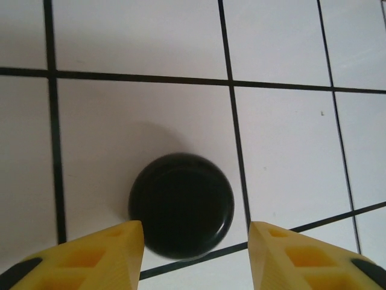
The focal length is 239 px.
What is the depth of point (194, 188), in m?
0.105
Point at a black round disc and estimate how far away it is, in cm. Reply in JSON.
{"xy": [180, 204], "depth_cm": 10.2}
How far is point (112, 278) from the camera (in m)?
0.061
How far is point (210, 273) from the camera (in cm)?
13.1
